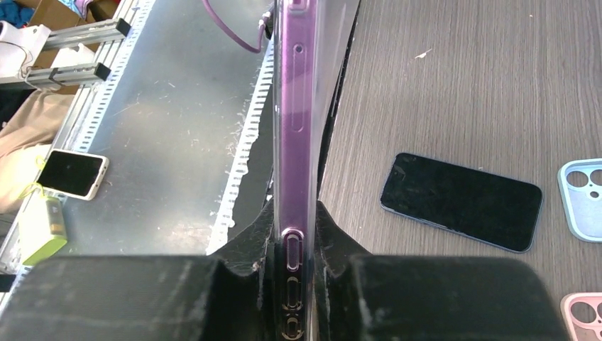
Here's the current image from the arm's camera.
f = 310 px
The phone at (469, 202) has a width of 7.0 centimetres.
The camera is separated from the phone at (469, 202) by 31.2 centimetres.
